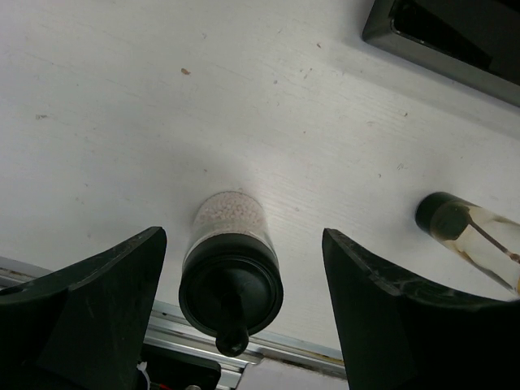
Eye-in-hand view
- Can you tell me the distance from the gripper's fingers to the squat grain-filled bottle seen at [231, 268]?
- 1.4 in.
